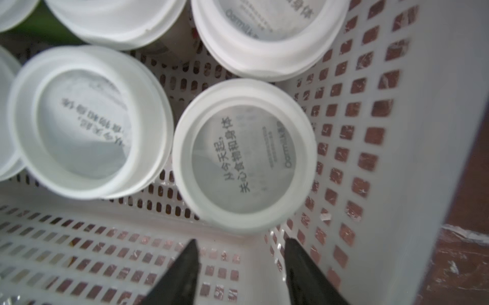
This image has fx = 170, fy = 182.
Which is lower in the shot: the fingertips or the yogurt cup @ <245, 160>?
The fingertips.

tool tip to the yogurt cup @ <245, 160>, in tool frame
Right: 2 millimetres, up: 44 millimetres, forward: 14 millimetres.

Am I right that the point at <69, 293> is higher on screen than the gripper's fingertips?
No.

